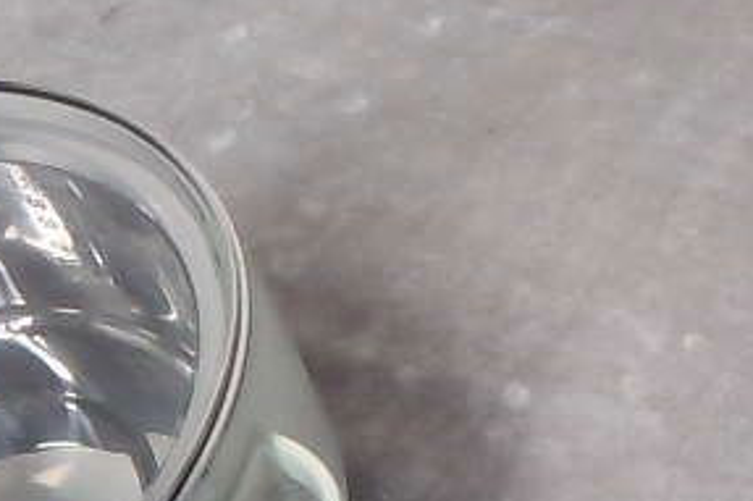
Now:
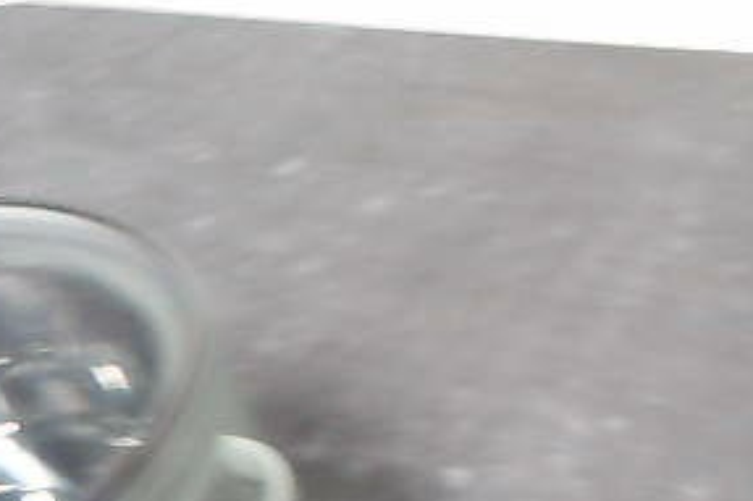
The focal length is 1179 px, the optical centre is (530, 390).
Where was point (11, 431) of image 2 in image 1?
[37, 327]
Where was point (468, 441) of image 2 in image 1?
[531, 350]
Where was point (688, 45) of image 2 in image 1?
out of view
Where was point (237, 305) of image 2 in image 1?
[277, 151]
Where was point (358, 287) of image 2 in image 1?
[411, 138]
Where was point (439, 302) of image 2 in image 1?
[502, 167]
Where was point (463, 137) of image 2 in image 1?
out of view
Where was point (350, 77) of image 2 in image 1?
out of view
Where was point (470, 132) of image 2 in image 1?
out of view
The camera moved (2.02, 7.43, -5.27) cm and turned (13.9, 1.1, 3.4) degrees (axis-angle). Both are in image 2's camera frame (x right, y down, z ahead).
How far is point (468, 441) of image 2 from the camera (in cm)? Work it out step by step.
Match in image 1: (531, 350)
Lens distortion: small
With the camera's turn undone = (531, 350) rotated by (-13.9, -1.1, -3.4) degrees = (514, 640)
Shift in y = 640 - 441 = 199 px
Pixels from centre = 640 - 390 = 250 px
Depth = (focal length * move down - pixels from centre * move ahead) / shift = (1179 * 7.43 - 250 * (-5.27)) / 199 = (8759.97 - (-1317.5)) / 199 = 10077.47 / 199 = 50.6 cm
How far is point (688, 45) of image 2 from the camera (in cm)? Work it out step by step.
Match in image 1: out of view, so can't triangulate
Estimated depth: about 78.5 cm
